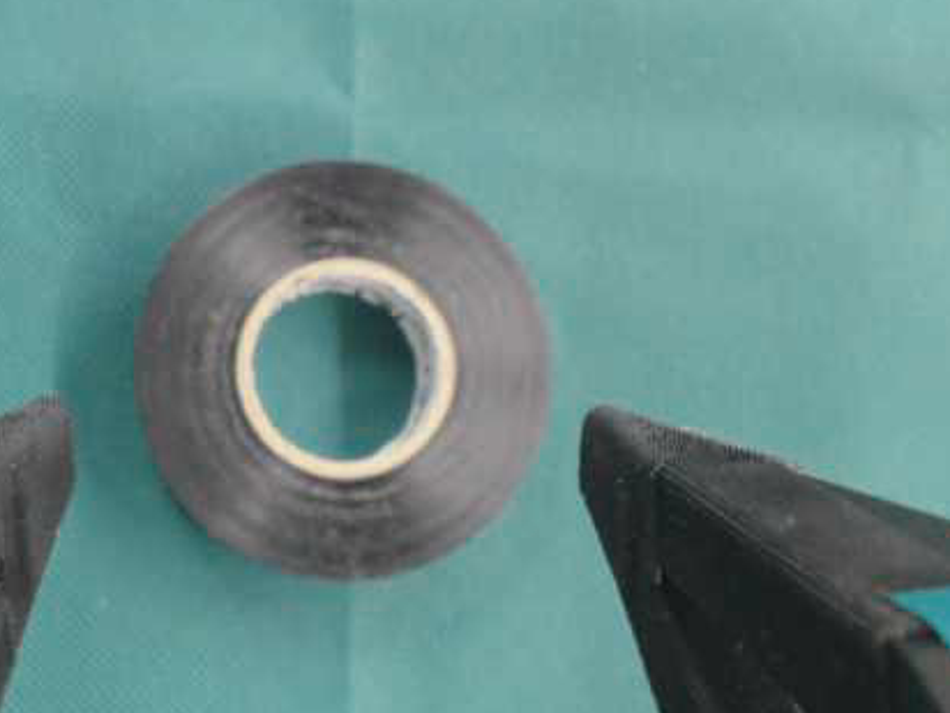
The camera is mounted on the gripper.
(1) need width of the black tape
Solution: 6.9 centimetres.
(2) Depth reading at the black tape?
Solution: 24.4 centimetres.
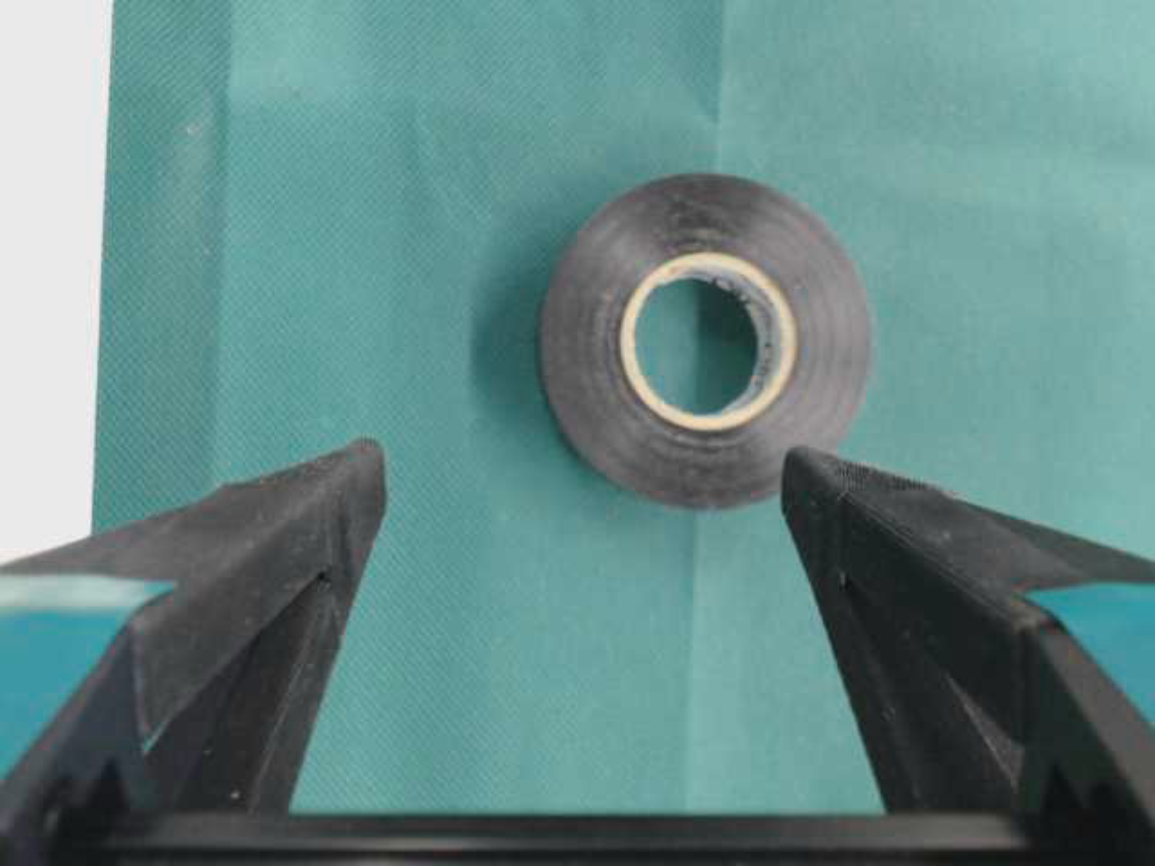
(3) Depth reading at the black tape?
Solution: 24.2 centimetres.
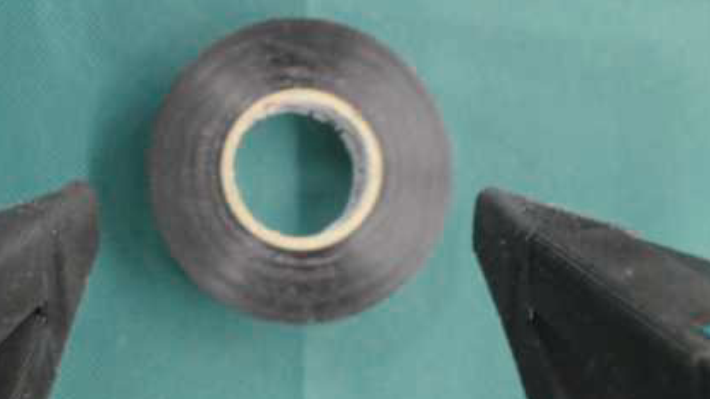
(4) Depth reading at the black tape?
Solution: 24.6 centimetres.
